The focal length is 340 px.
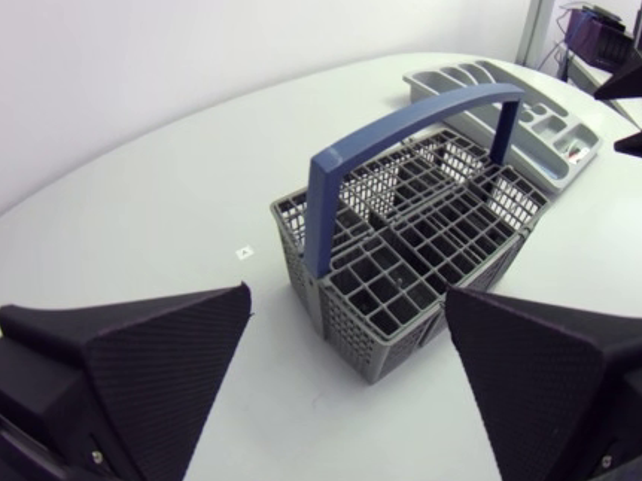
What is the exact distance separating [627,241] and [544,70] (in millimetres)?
1209

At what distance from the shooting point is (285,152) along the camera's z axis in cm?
51.2

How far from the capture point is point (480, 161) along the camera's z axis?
0.30 metres

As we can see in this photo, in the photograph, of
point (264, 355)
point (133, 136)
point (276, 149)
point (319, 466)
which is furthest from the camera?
point (133, 136)

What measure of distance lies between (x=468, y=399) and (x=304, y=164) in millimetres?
382

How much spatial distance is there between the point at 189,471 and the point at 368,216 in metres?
0.28

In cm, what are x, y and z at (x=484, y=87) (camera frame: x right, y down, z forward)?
(11.8, -11.0, 20.5)

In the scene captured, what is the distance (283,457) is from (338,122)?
507mm

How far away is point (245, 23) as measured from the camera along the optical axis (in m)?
0.55

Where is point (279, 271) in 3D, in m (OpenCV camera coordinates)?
(-0.047, 0.035, 0.376)

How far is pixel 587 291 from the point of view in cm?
32.8

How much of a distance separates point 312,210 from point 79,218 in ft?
1.49

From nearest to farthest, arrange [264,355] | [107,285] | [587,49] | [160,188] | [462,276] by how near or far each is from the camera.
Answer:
[462,276]
[264,355]
[107,285]
[160,188]
[587,49]

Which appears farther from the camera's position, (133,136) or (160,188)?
(133,136)

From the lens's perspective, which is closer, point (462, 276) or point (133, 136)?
point (462, 276)

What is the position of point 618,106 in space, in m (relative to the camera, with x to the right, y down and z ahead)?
(0.953, -0.409, 0.702)

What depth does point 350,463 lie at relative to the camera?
0.25m

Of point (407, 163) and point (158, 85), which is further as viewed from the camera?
point (158, 85)

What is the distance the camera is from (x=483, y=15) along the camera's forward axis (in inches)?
34.30

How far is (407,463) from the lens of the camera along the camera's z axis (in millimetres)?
242

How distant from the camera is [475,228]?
0.821ft

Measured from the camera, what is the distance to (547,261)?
0.36 metres

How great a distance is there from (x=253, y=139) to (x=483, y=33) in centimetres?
97.2
